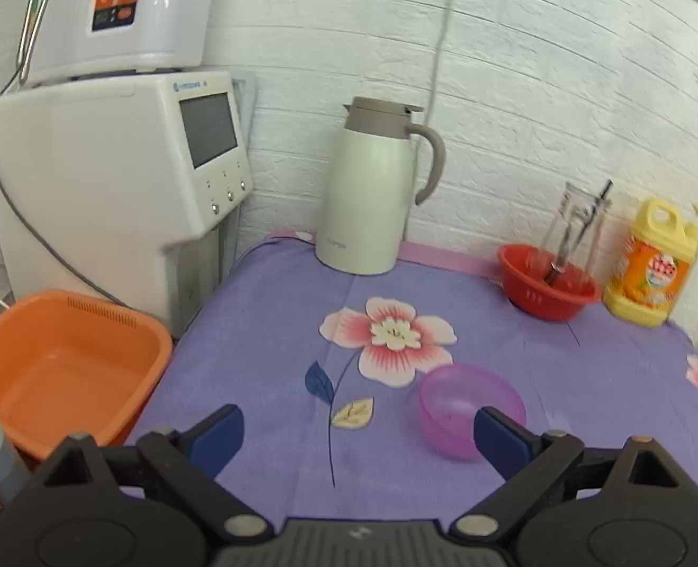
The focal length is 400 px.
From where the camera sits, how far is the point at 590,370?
0.460m

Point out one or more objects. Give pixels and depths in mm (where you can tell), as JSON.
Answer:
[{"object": "yellow detergent bottle", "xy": [651, 270], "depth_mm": 559}, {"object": "orange tub", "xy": [55, 366], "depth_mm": 533}, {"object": "translucent purple bowl", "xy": [468, 411]}, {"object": "red basin", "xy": [546, 290], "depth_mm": 513}, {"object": "white thermos jug", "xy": [373, 186], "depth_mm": 537}, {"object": "white water dispenser", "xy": [113, 186]}]

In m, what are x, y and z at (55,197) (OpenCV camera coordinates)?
(-0.443, -0.139, 0.465)

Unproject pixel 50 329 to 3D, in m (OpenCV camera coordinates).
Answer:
(-0.515, 0.066, 0.534)

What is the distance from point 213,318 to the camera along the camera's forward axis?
441 mm

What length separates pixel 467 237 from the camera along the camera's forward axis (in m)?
0.698

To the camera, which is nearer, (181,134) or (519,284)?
(181,134)

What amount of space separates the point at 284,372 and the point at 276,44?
530mm

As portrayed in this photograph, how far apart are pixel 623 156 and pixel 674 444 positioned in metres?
0.513

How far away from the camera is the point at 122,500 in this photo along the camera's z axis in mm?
55

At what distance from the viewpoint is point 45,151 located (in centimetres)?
42.8

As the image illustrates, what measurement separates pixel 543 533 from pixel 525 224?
70.5cm

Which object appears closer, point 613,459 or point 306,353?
point 613,459

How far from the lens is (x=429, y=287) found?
23.33 inches

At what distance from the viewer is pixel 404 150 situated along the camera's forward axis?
532 millimetres

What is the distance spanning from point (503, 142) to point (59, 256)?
76.2cm

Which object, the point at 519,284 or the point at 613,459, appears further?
the point at 519,284

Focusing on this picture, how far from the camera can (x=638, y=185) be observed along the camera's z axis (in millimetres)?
597
